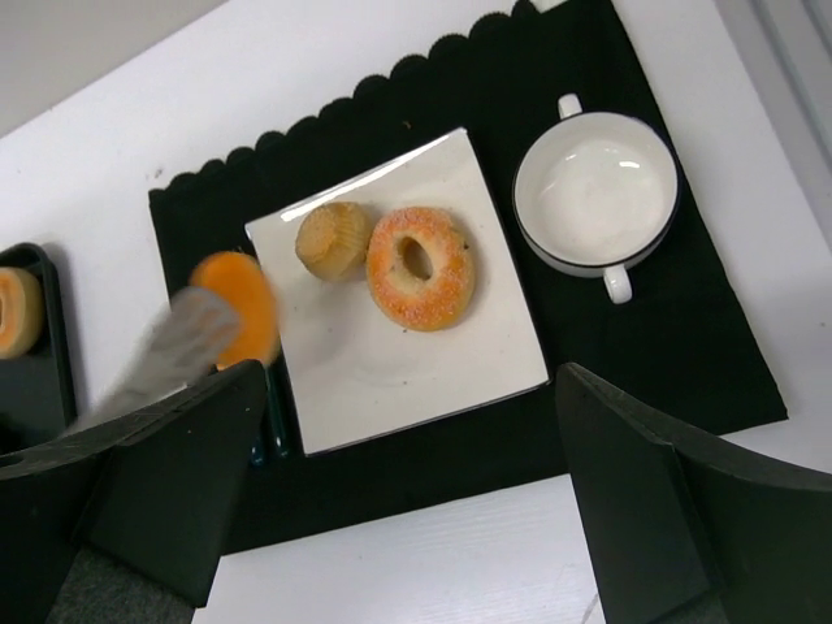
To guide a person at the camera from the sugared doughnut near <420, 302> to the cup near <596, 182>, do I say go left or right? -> Right.
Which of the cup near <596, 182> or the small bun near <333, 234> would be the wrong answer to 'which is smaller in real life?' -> The cup.
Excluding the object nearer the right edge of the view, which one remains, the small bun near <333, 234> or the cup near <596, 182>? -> The small bun.
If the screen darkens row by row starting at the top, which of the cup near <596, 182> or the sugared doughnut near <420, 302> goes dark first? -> The cup.
